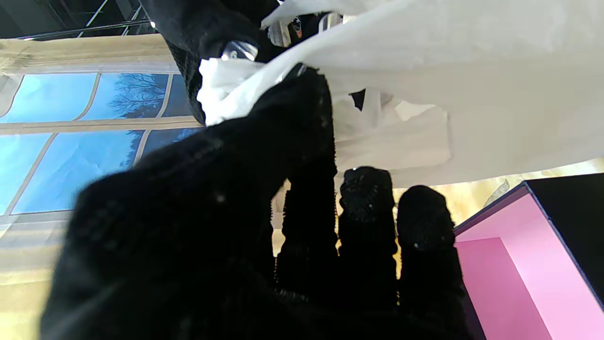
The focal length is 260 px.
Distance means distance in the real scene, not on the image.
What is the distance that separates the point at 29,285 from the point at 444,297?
62.3 centimetres

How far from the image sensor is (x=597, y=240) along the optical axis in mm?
132

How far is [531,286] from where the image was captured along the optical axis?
9.17 inches

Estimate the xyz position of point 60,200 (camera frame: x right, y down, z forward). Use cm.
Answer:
(-50.0, 5.5, 53.2)

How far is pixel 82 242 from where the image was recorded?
41 millimetres

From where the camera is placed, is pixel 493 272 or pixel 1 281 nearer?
pixel 493 272

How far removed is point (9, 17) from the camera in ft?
9.364

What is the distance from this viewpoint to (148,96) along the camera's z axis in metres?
0.799

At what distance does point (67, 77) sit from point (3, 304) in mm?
748

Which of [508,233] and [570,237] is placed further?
[508,233]

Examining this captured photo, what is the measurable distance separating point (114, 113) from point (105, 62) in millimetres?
325

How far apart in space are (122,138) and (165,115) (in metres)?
0.129

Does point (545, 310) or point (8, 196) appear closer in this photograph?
point (545, 310)

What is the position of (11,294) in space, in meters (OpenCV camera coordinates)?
(-0.474, 0.197, 0.413)

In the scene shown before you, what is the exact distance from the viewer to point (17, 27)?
2.924 meters

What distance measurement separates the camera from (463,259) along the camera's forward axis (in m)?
0.247

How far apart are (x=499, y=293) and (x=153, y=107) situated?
87.1 centimetres

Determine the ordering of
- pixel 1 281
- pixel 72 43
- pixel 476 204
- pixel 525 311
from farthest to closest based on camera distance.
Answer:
1. pixel 72 43
2. pixel 1 281
3. pixel 476 204
4. pixel 525 311

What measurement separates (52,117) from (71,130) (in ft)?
0.326

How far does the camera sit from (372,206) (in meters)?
0.108

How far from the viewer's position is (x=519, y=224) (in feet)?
0.764

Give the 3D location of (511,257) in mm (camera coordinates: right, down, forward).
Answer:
(209, 82, 251)

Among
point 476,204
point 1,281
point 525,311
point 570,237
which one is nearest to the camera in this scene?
point 570,237
